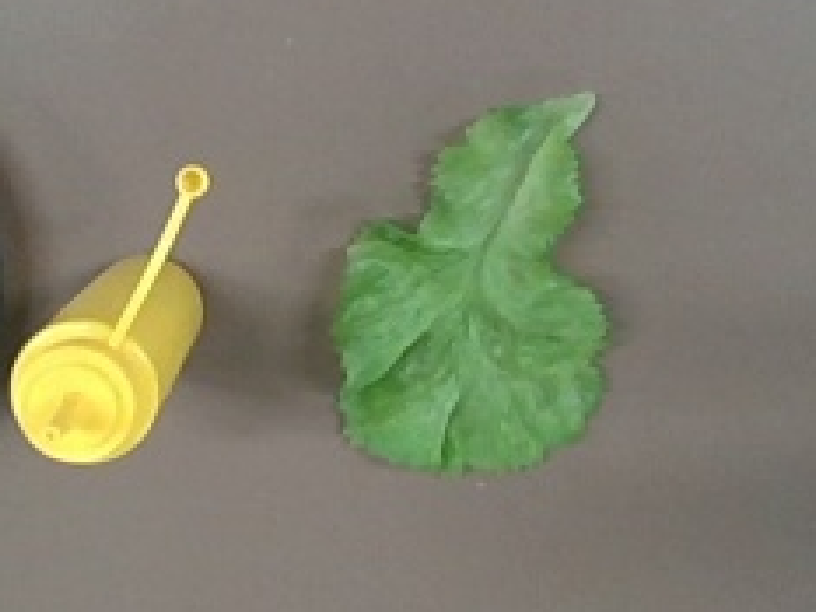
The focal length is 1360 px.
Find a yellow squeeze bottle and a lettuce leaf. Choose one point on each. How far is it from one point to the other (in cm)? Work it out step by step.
Yellow squeeze bottle: at (96, 375), depth ≈ 41.7 cm
Lettuce leaf: at (467, 340), depth ≈ 55.6 cm
Difference across the image ≈ 12.7 cm
Depth difference = 55.6 − 41.7 = 13.9 cm
Distance = √(difference across the image² + depth difference²) = √(12.7² + 13.9²) = 18.8 cm
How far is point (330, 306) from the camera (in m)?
0.570
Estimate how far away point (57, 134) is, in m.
0.560
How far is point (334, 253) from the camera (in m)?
0.567
